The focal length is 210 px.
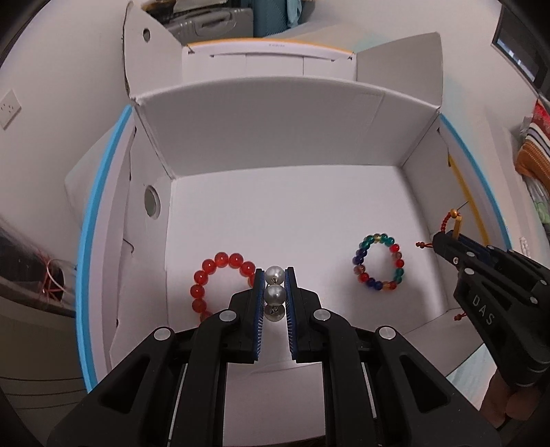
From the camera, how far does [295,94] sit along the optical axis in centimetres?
16.2

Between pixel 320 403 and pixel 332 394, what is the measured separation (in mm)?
165

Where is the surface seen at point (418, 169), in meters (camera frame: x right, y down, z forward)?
(0.202, -0.079, 0.237)

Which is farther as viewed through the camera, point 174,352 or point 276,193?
point 276,193

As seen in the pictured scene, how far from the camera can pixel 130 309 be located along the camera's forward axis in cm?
11.7

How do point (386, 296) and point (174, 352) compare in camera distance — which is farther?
point (386, 296)

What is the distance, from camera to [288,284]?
0.10 m

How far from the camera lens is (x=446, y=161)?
0.18 m

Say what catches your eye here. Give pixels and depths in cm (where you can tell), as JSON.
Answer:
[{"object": "open white cardboard box", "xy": [275, 144], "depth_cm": 21.8}, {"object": "red bead bracelet", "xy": [213, 275]}, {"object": "multicoloured bead bracelet", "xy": [378, 261]}]

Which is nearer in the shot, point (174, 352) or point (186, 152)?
point (174, 352)

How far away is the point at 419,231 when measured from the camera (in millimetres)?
229

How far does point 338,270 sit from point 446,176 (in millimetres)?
178

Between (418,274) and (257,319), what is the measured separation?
218mm

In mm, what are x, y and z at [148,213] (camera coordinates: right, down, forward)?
(-116, -12, 173)

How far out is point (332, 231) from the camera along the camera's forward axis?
221 millimetres

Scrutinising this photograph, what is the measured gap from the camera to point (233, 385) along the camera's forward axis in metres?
0.15

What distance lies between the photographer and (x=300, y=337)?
0.227 ft

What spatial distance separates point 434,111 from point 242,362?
30.0cm
